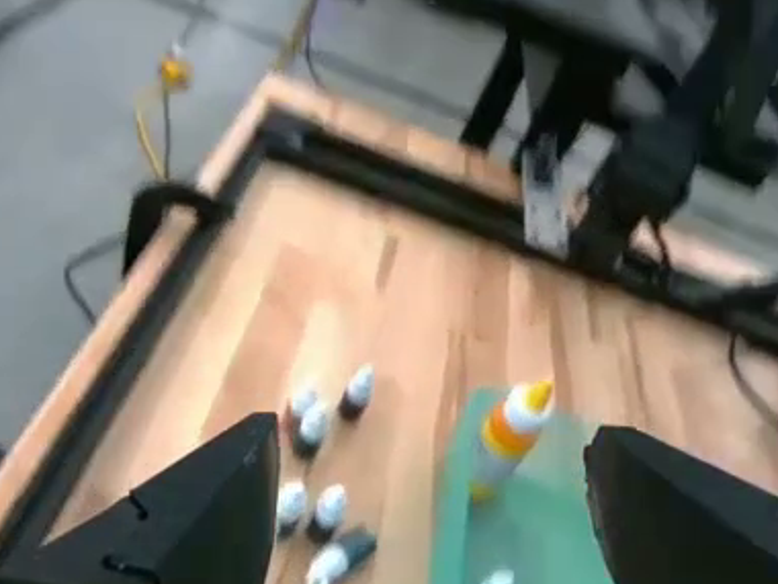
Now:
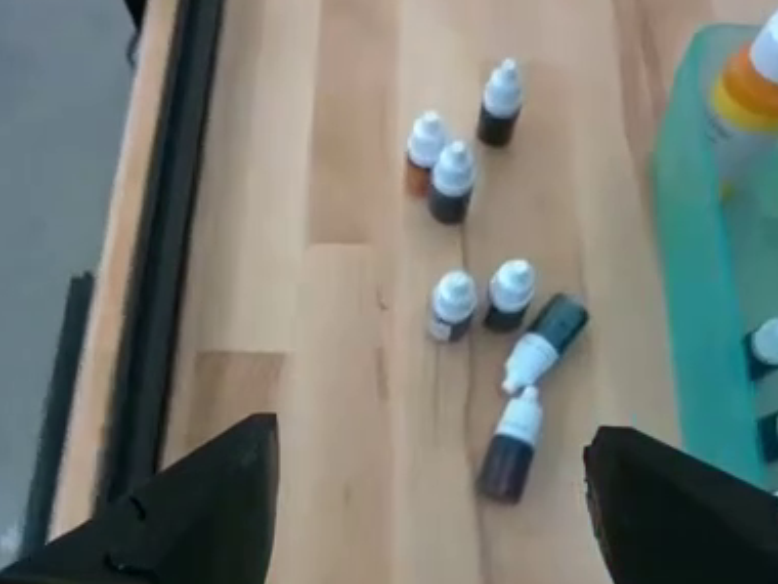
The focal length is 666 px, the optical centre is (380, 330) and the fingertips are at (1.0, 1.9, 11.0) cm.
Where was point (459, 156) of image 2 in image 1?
[321, 415]
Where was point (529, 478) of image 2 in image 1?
out of view
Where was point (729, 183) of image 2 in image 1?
[485, 487]
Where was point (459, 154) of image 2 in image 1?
[322, 414]
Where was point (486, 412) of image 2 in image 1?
out of view
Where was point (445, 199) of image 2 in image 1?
[303, 443]
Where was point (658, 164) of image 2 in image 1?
[445, 462]
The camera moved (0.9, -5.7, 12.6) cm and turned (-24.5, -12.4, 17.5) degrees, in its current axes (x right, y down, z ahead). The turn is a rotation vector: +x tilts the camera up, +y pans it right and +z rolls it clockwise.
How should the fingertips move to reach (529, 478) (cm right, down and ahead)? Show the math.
In image 1: out of view, so can't triangulate
Estimated depth ≈ 27.5 cm
Right of the camera = (x - centre x) · depth / focal length = (529 - 380) · 27.5 / 666 = 6.2 cm
Down from the camera = (y - centre y) · depth / focal length = (478 - 330) · 27.5 / 666 = 6.1 cm
Offset = (right, down, depth) - fingertips = (6.2, 6.1, 27.5) - (1.0, 1.9, 11.0) = (5.2, 4.2, 16.5) cm
Would the fingertips close on that exact spot? no
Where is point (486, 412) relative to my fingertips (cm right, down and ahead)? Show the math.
In image 1: out of view, so can't triangulate
Estimated depth ≈ 28.5 cm
Right of the camera = (x - centre x) · depth / focal length = (486 - 380) · 28.5 / 666 = 4.5 cm
Down from the camera = (y - centre y) · depth / focal length = (412 - 330) · 28.5 / 666 = 3.5 cm
Offset = (right, down, depth) - fingertips = (4.5, 3.5, 28.5) - (1.0, 1.9, 11.0) = (3.5, 1.6, 17.5) cm
Would the fingertips close on that exact spot? no
